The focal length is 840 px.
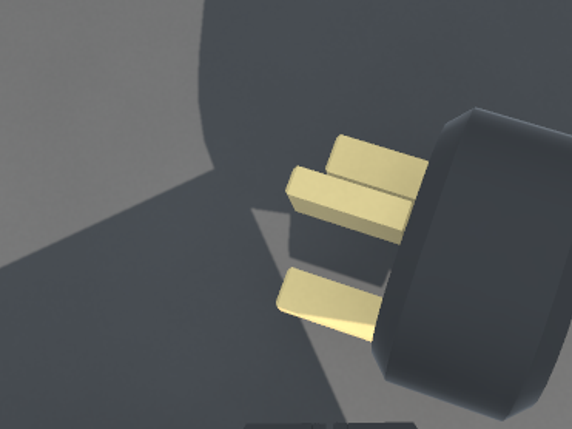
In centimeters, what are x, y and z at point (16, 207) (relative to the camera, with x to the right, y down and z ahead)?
(-4.5, -0.1, 14.4)

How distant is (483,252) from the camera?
0.097 m

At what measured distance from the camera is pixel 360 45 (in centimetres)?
14.3

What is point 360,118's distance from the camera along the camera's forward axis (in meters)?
0.139

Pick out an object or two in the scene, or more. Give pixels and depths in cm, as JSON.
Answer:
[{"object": "charger", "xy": [461, 255], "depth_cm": 9.7}]

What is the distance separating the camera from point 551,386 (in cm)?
12.3

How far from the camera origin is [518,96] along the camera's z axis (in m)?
0.136

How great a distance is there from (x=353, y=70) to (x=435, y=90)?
0.046 ft

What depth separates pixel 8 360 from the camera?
5.38 inches

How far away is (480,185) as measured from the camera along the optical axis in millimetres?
99

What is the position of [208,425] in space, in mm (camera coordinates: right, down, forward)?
(-12, 33, 129)

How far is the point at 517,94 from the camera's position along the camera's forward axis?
0.447 feet
